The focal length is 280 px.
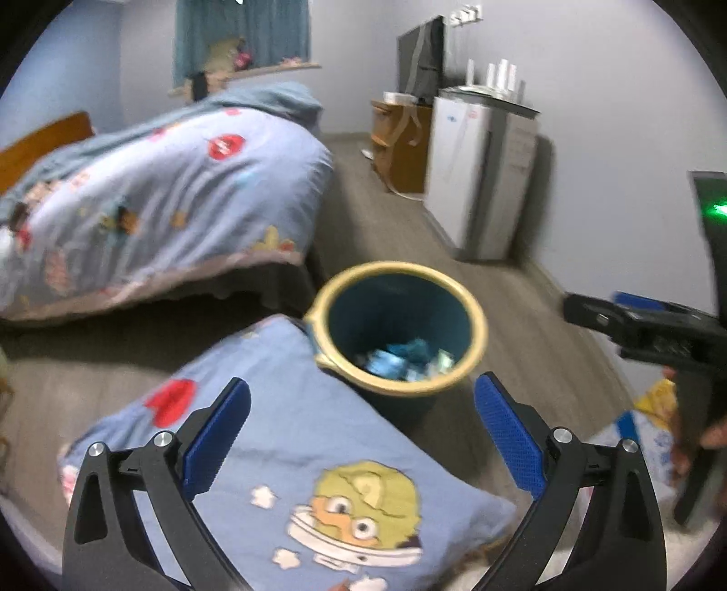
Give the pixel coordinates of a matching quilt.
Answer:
(149, 190)

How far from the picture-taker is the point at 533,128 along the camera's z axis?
649mm

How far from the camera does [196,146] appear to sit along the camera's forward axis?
42.8 cm

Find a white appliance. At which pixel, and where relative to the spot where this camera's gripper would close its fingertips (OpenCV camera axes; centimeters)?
[482, 173], offset (37.1, -43.0, 62.5)

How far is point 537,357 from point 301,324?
2.092ft

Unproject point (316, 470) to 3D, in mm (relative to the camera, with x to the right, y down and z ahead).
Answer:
(-53, 193, 272)

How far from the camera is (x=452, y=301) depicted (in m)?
0.47

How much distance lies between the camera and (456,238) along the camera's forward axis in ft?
3.12

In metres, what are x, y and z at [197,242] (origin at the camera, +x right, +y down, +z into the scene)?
(-0.310, -0.107, 0.447)

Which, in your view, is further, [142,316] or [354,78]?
[354,78]

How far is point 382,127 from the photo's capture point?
1321mm

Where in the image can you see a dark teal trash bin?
[350, 327]

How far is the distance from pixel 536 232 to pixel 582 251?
0.766 ft

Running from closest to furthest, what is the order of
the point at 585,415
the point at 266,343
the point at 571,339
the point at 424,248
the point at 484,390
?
the point at 484,390 → the point at 266,343 → the point at 585,415 → the point at 571,339 → the point at 424,248

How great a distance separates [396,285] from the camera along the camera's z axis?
51.7 cm

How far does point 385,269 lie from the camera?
1.642ft

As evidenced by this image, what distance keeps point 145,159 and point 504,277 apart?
1139 mm

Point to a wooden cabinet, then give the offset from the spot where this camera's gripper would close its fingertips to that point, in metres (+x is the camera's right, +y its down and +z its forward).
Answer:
[400,145], offset (0.182, -0.812, 1.112)

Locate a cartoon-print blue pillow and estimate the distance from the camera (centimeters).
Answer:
(291, 454), 28.4 centimeters

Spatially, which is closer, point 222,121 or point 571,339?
point 222,121

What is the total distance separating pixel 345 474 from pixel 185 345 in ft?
2.06

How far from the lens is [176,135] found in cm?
45.0
